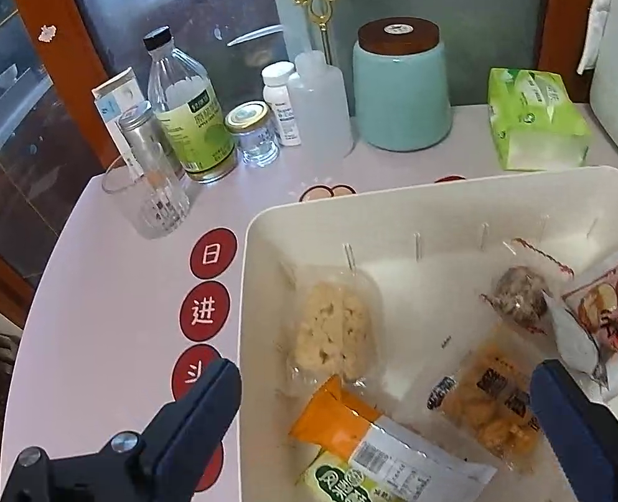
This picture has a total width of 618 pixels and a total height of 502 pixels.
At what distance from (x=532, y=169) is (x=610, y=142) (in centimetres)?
14.7

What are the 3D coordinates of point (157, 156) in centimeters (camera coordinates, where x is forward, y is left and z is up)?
(43.2, 18.7, 11.3)

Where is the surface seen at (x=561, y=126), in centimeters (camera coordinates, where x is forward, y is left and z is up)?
(31.5, -25.3, 13.2)

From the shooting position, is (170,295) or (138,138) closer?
(170,295)

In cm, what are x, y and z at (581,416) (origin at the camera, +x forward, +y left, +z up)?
(6.8, -6.3, -4.0)

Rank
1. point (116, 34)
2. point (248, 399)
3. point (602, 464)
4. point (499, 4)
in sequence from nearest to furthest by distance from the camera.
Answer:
point (602, 464) < point (248, 399) < point (499, 4) < point (116, 34)

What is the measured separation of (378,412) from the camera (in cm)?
23.2

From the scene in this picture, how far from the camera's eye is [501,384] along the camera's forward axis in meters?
0.211

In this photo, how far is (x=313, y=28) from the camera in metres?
0.423

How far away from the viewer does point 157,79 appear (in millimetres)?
375

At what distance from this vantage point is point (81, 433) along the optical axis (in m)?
0.309

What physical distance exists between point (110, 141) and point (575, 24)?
0.682m

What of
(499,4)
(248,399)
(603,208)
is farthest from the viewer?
(499,4)

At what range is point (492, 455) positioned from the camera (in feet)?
0.640

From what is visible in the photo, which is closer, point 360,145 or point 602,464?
point 602,464

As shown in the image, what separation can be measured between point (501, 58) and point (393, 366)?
1.459ft

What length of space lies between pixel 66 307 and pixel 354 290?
36.9cm

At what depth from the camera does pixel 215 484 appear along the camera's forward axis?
0.259 metres

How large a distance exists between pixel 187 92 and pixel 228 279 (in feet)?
0.692

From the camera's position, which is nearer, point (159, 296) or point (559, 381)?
point (559, 381)

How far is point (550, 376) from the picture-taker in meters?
0.087

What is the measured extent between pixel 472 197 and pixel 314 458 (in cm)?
22.8

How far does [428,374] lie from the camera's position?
0.241 m
